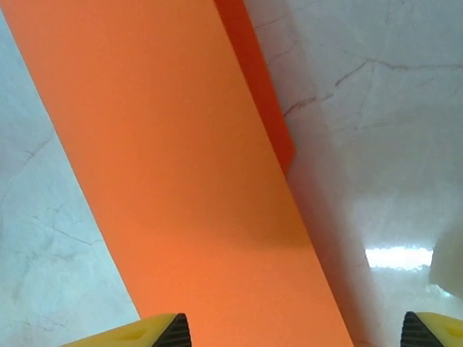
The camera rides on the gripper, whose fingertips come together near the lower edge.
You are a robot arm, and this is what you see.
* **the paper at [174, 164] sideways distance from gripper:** Left by 3.9 cm.
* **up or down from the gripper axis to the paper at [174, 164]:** Up.
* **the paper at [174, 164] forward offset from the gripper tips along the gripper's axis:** 4.8 cm.
